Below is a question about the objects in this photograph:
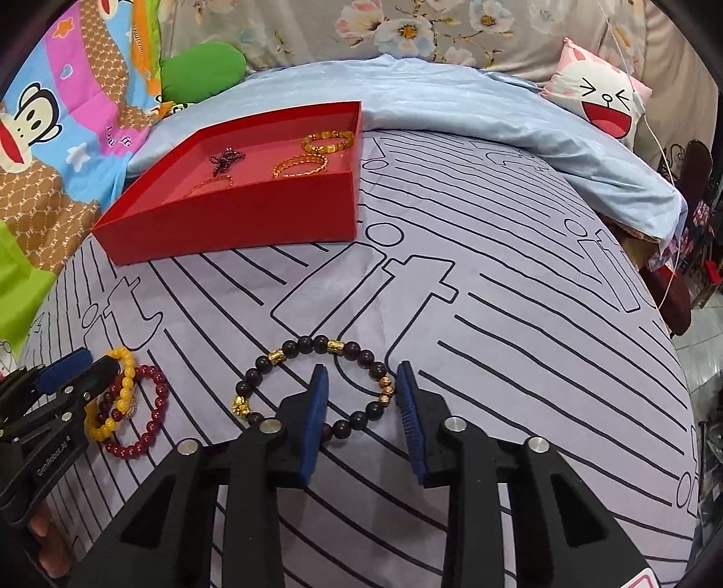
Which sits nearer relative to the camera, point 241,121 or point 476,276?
point 476,276

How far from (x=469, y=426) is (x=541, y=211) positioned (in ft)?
0.73

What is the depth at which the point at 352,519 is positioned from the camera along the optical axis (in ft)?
0.29

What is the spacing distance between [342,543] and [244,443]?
6.4cm

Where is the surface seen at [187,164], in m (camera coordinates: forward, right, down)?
(0.291, -0.238, -0.190)

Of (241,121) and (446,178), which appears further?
(241,121)

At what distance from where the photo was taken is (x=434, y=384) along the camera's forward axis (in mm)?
123

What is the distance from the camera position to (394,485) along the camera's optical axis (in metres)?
0.10

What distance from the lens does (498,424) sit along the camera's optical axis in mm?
108

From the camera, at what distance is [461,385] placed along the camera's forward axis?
121 mm

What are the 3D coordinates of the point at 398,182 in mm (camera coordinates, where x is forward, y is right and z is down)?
(232, 32, -108)

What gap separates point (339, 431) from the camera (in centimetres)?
11.0

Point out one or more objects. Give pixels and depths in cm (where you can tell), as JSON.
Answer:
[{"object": "dark red bead bracelet", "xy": [158, 407]}, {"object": "red tray", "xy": [253, 222], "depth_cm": 16.7}, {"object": "yellow bead bracelet", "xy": [124, 375]}]

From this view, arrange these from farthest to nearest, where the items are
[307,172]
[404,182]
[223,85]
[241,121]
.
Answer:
1. [223,85]
2. [241,121]
3. [307,172]
4. [404,182]

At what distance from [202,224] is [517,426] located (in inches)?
8.70

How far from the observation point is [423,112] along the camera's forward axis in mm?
303

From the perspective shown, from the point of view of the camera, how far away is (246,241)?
18.0cm

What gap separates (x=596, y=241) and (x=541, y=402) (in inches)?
6.91
